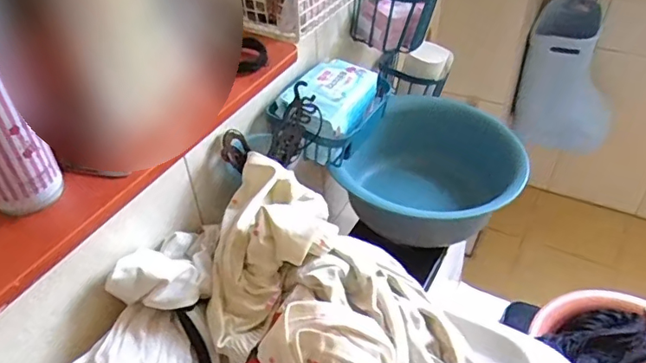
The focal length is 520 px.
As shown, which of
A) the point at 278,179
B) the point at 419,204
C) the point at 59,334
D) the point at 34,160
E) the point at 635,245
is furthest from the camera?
the point at 635,245

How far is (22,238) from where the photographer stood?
330 mm

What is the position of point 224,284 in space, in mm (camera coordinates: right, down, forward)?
(-102, 107, 540)

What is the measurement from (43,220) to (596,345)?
2.825 feet

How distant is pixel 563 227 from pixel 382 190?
1181 mm

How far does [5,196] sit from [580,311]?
92.1cm

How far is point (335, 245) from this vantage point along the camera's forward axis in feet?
1.82

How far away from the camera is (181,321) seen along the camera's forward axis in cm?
52.9

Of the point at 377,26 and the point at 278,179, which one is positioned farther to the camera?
the point at 377,26

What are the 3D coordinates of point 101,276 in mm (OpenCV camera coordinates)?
(-224, 97, 529)

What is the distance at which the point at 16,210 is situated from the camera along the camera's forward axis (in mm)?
333

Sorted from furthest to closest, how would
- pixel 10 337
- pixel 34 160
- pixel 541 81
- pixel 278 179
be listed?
pixel 541 81 → pixel 278 179 → pixel 10 337 → pixel 34 160

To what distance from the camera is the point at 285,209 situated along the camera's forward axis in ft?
1.81

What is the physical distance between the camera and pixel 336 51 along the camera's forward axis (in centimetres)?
84.6

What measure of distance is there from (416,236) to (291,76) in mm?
312

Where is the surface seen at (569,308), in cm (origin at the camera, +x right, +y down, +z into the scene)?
(44.1, 22.8, 92.8)

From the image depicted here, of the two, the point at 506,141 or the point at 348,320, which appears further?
the point at 506,141

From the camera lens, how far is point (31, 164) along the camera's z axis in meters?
0.32

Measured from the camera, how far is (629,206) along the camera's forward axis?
6.864 ft

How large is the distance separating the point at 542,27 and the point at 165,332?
4.037 ft

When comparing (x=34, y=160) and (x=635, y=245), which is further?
(x=635, y=245)

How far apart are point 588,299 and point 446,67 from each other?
1.662 feet

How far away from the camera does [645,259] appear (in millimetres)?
1816
